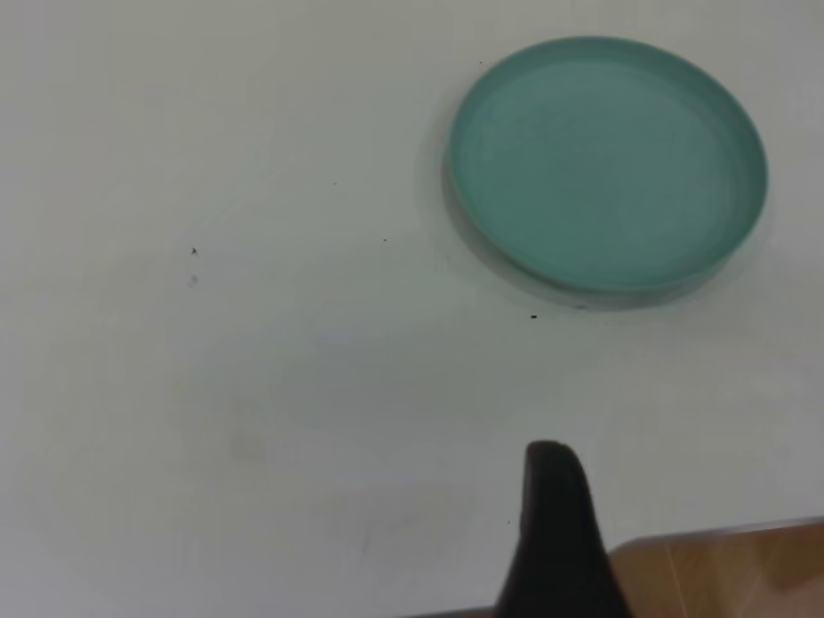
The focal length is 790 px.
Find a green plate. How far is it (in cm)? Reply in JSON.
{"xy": [608, 164], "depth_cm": 51.9}
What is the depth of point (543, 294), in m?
0.476
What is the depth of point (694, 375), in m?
0.454
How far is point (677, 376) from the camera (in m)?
0.454
